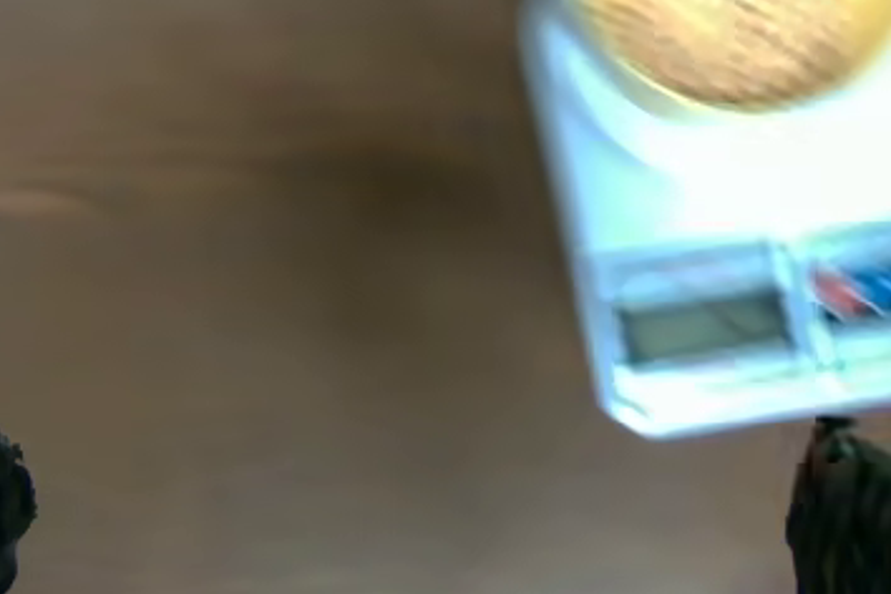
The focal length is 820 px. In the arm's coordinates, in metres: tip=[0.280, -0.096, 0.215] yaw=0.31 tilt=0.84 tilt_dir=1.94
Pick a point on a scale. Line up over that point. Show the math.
Scale: at (796, 270)
Going straight down, the gripper lands at: (452, 507)
Error right in the image ≈ 0.128 m
Error up in the image ≈ 0.082 m
Image right, in the arm's axes = (cos(yaw), sin(yaw)) = (cos(0.31), sin(0.31)) = (0.952, 0.305)
Image up, in the arm's axes = (-sin(yaw), cos(yaw)) = (-0.305, 0.952)
Move = error right × image right + error up × image up = 0.128 × (0.952, 0.305) + 0.082 × (-0.305, 0.952) = (0.097, 0.117) m
Goal = tip + move = (0.280, -0.096) + (0.097, 0.117) = (0.377, 0.021) m
Length of the move = √(0.097² + 0.117²) = 0.152 m
Lined up before moving (within 0.02 m)? 0.152 ≥ 0.02, so no
